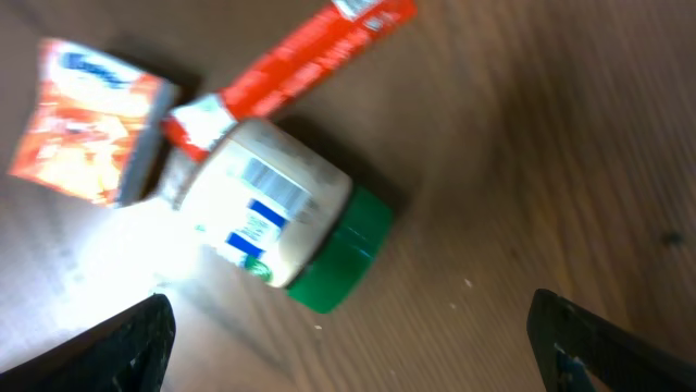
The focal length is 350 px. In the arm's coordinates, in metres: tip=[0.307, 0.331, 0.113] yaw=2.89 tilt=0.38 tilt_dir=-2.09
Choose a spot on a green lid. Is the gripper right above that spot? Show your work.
Green lid: pixel (330, 277)
Spot straight below the gripper: (330, 265)
Offset right in the picture ≈ 0.001 m
Offset up in the picture ≈ -0.006 m
Picture right, in the arm's axes = (cos(yaw), sin(yaw)) = (cos(2.89), sin(2.89)) = (-0.969, 0.249)
Picture up, in the arm's axes = (-sin(yaw), cos(yaw)) = (-0.249, -0.969)
Move = offset right × picture right + offset up × picture up = 0.001 × (-0.969, 0.249) + (-0.006) × (-0.249, -0.969) = (0.001, 0.006) m
Target = tip + move = (0.307, 0.331) + (0.001, 0.006) = (0.308, 0.337) m
Length of the move = √(0.001² + 0.006²) = 0.006 m
Lined up (within 0.02 m)? 0.006 < 0.02, so yes
